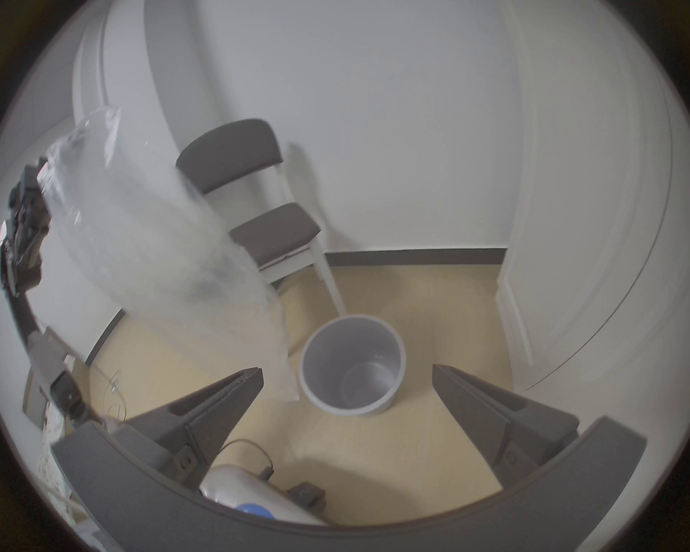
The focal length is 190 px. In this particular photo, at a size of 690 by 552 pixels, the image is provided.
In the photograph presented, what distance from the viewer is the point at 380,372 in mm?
536

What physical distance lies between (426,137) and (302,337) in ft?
2.864

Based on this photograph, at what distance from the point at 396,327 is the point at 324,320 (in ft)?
0.969

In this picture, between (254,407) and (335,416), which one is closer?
(335,416)

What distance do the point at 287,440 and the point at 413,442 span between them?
0.368m

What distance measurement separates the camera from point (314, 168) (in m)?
0.690

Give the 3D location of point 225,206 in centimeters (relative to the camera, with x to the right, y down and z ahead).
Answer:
(-50.9, -29.9, 68.2)

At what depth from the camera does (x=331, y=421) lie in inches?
18.41

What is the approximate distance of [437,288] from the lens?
0.730m

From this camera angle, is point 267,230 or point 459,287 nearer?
point 267,230

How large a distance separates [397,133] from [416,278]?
58.6 centimetres

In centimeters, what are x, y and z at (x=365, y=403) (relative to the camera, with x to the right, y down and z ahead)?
(6.1, 37.4, 48.3)

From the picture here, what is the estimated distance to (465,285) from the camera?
70.0 cm

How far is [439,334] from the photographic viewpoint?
58.7cm

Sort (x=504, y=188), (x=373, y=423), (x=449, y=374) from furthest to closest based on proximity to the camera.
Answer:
(x=504, y=188) > (x=373, y=423) > (x=449, y=374)

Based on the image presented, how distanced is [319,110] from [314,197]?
35.8 cm

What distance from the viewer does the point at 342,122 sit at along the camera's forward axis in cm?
54.2

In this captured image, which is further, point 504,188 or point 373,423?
point 504,188

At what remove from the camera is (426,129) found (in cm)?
48.6

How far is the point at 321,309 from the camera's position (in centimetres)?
81.7

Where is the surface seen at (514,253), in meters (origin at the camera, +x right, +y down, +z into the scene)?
(0.481, -0.067, 0.414)

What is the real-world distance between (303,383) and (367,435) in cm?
27.5

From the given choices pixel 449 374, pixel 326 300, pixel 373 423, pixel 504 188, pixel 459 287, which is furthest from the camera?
pixel 326 300
